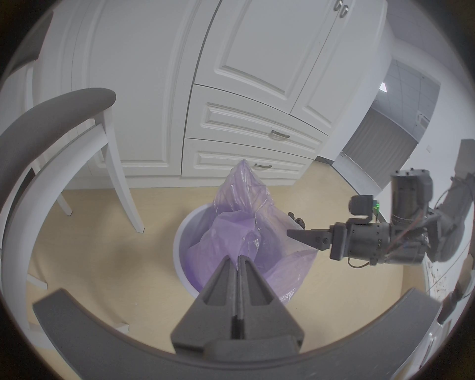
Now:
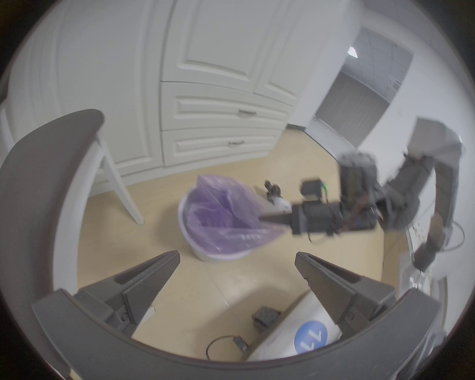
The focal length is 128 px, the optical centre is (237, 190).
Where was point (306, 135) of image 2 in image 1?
[333, 170]
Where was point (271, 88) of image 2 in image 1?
[308, 112]
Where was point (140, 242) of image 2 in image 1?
[134, 251]
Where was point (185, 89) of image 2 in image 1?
[217, 97]
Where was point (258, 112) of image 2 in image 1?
[291, 136]
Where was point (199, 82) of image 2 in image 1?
[234, 91]
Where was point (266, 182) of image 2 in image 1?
[289, 213]
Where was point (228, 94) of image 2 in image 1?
[263, 110]
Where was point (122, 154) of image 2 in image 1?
[138, 152]
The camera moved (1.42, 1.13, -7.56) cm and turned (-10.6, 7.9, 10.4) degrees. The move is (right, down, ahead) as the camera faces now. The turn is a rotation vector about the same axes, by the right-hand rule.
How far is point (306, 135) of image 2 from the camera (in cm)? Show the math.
In image 1: (333, 170)
Lens distortion: too large to triangulate
Estimated depth ≈ 198.0 cm
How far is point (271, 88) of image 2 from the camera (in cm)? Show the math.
In image 1: (308, 112)
Lens distortion: too large to triangulate
Estimated depth ≈ 51.6 cm
